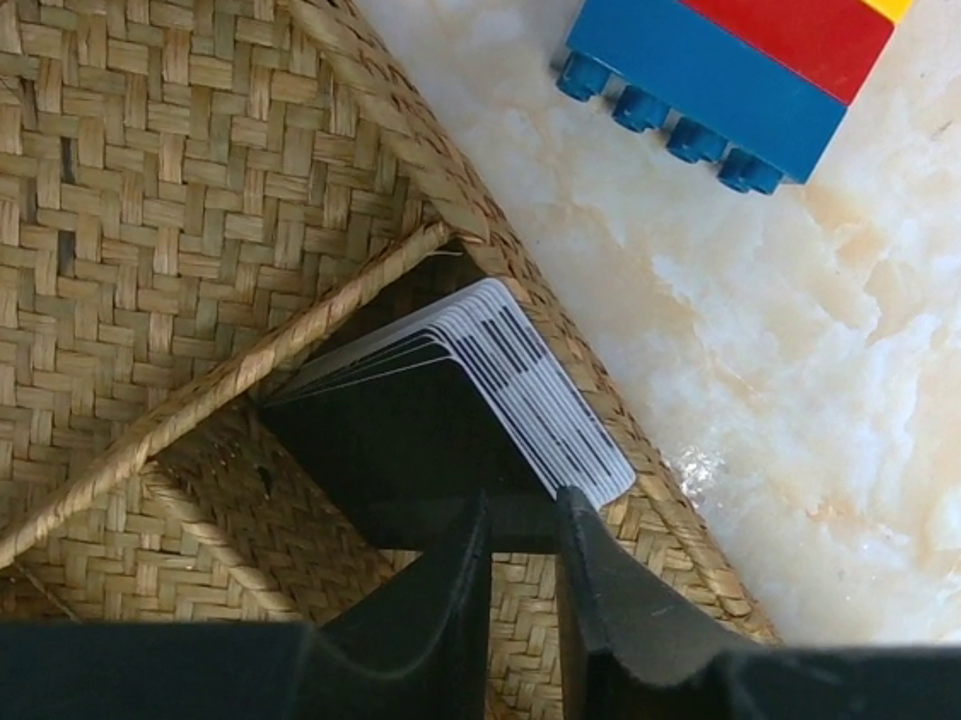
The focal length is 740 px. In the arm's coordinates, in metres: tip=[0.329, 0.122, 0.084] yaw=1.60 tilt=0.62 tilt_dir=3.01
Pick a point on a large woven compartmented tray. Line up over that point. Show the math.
Large woven compartmented tray: at (156, 180)
Going straight down, the gripper lands at: (525, 495)
Gap right in the image ≈ -0.087 m
Gap up in the image ≈ 0.066 m
Image right, in the arm's axes = (cos(yaw), sin(yaw)) = (cos(1.60), sin(1.60)) = (-0.029, 1.000)
Image up, in the arm's axes = (-sin(yaw), cos(yaw)) = (-1.000, -0.029)
Move = gap right × image right + gap up × image up = -0.087 × (-0.029, 1.000) + 0.066 × (-1.000, -0.029) = (-0.063, -0.089) m
New position = tip + move = (0.329, 0.122) + (-0.063, -0.089) = (0.266, 0.033) m
Length of the move = √((-0.063)² + (-0.089)²) = 0.109 m
Lined up before moving (within 0.02 m)? 0.109 ≥ 0.02, so no
